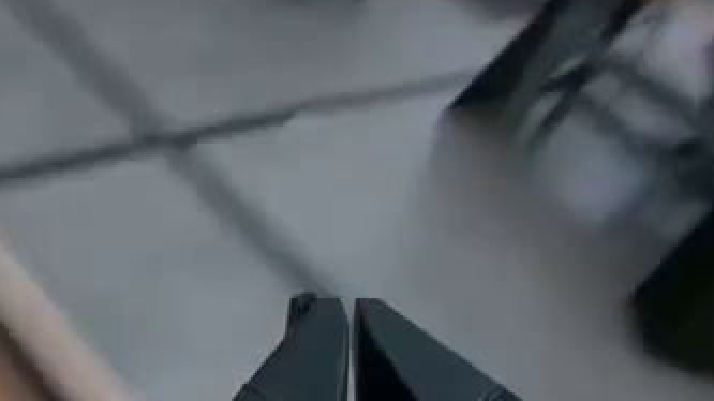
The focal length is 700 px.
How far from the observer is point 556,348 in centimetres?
201.2

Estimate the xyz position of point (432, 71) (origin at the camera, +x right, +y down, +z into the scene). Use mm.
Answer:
(323, -568, 3149)

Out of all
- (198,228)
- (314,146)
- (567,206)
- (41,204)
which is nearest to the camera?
(41,204)

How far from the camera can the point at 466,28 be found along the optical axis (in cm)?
371.5

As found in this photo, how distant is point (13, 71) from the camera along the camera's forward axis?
6.495 ft

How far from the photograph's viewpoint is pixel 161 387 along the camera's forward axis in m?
1.38

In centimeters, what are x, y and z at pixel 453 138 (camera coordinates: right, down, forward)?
(36.6, -23.9, 275.7)

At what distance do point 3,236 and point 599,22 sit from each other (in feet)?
7.39

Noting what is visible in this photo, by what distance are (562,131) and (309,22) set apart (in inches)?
48.21

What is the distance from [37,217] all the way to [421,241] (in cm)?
110.7

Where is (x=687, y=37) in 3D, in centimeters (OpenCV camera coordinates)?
(142.3, -70.5, 317.0)

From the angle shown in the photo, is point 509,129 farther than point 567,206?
Yes

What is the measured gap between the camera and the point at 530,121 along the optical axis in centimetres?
315.9

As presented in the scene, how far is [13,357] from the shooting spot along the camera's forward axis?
14.50 inches

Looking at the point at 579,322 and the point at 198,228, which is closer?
the point at 198,228

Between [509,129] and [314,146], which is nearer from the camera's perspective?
[314,146]

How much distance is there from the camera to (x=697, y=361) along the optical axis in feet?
7.00

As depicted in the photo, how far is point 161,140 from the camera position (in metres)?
2.01

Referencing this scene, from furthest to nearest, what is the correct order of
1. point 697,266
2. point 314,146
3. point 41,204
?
1. point 314,146
2. point 697,266
3. point 41,204

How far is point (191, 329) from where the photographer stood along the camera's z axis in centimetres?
152.2

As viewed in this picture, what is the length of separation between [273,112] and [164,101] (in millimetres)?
382

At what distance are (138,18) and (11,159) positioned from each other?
1.00 meters

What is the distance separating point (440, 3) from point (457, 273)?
2203 millimetres
